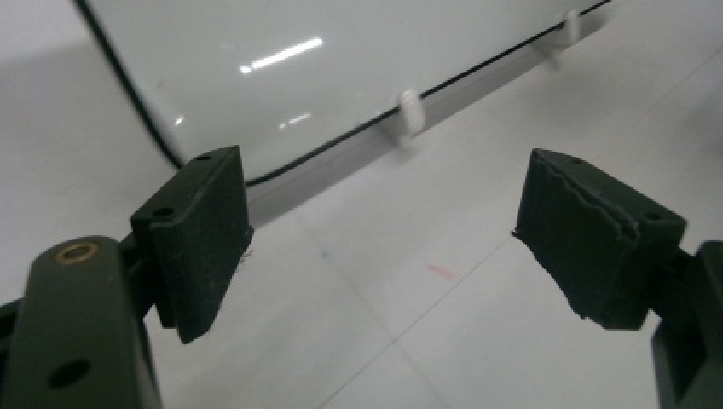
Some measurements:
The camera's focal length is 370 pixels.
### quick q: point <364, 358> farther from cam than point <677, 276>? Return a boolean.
True

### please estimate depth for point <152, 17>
122 millimeters

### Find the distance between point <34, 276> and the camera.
61 millimeters

